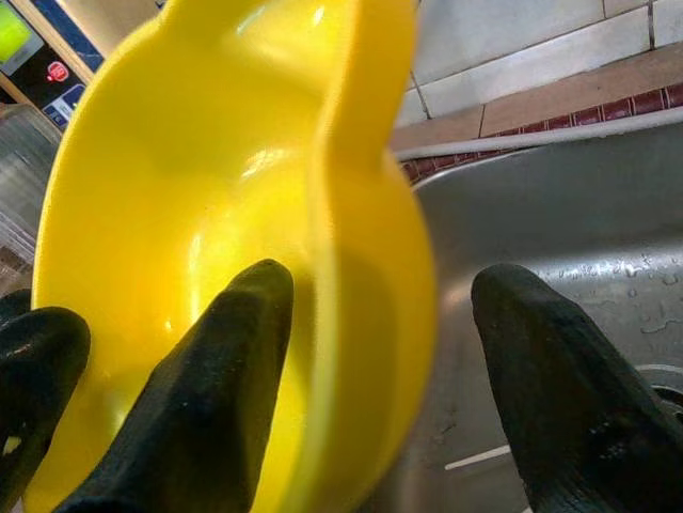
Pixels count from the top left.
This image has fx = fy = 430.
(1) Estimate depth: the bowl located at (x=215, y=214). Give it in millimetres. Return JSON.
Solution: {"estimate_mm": 148}
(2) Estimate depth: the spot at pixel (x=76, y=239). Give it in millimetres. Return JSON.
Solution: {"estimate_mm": 137}
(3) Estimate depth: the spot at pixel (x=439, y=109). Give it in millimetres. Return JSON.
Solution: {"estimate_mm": 425}
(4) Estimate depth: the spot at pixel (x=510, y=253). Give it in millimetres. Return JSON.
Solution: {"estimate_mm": 410}
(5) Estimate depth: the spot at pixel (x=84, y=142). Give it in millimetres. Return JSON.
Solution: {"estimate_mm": 131}
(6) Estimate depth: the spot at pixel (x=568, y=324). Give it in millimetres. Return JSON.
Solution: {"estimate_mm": 70}
